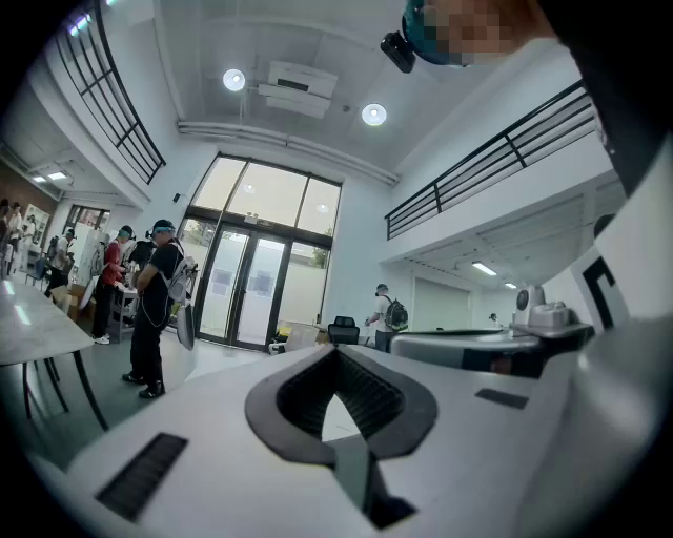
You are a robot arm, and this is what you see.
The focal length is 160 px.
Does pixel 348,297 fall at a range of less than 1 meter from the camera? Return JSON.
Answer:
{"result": false}
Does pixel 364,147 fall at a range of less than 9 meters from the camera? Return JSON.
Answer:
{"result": true}
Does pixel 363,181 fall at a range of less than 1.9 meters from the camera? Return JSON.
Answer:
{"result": false}
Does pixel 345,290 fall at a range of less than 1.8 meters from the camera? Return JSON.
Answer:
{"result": false}
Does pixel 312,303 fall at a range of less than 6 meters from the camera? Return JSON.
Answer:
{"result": true}
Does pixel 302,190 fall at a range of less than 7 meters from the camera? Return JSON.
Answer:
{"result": true}
